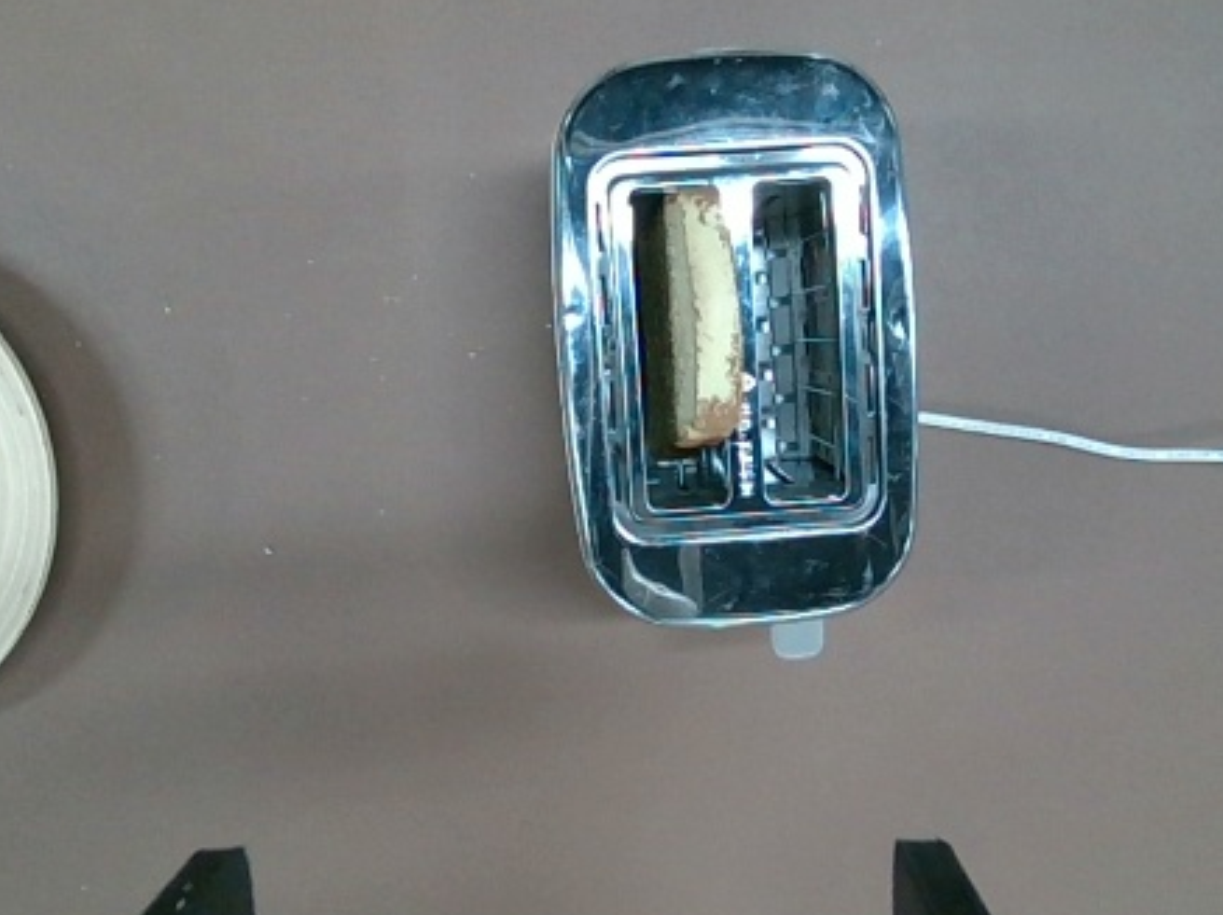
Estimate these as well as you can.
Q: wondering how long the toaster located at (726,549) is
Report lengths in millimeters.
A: 246 mm
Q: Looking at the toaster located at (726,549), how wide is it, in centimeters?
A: 15.5 cm
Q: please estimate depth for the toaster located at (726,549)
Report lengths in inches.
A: 18.9 in
